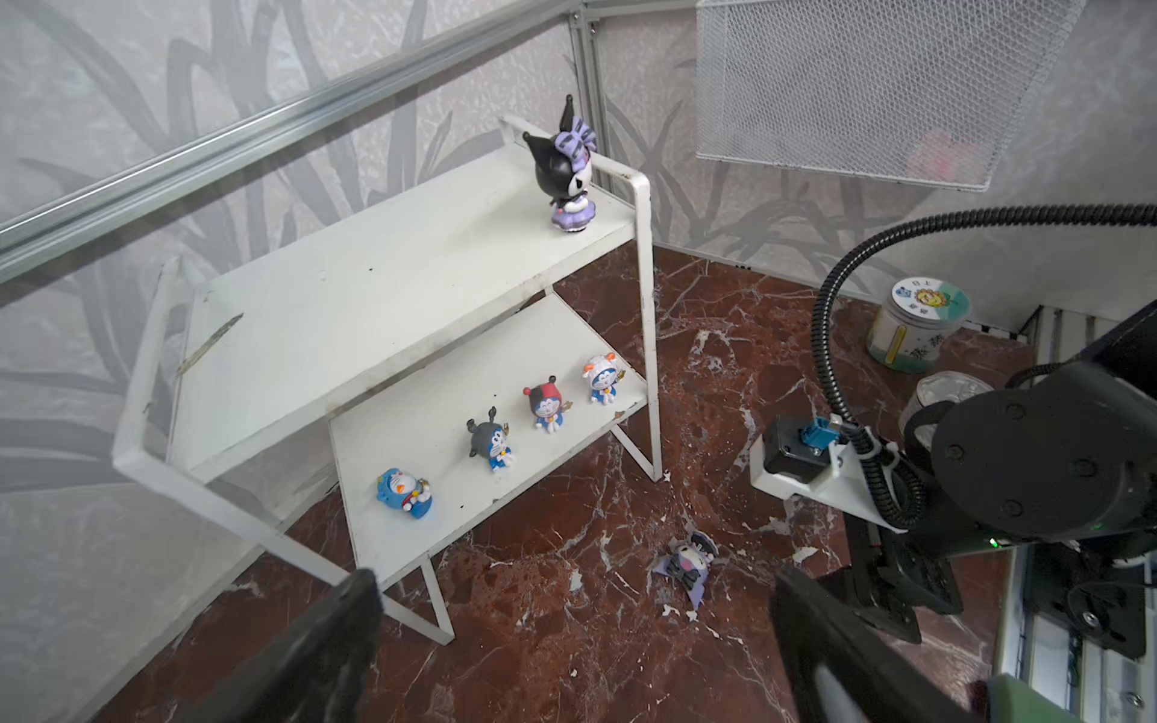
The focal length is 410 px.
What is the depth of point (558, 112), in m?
0.75
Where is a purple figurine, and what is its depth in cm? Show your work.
Position in the image: (564, 152)
Edges: (536, 174), (590, 157)
Apparent size = √((590 − 536)² + (174 − 157)²) = 57 px
Real size ≈ 3.2 cm
Depth = focal length × real size / apparent size = 410 × 3.2 / 57 = 23.0 cm
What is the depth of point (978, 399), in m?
0.18
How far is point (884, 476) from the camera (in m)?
0.23
